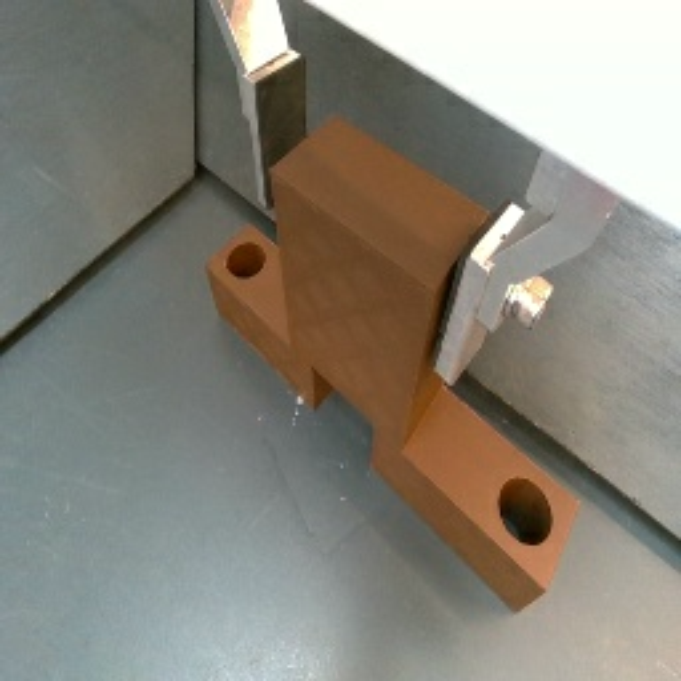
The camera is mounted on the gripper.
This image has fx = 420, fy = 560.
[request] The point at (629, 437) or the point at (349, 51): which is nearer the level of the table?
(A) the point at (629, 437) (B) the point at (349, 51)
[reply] A
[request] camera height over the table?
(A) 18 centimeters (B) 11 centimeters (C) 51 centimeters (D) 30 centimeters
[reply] A
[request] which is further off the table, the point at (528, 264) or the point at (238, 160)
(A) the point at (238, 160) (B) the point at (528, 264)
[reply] B
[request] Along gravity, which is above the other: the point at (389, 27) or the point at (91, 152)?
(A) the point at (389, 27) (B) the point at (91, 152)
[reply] A
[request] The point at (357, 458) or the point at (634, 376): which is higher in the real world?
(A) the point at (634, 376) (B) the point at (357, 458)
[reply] A
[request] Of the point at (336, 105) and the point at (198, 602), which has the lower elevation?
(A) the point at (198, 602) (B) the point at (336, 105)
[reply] A
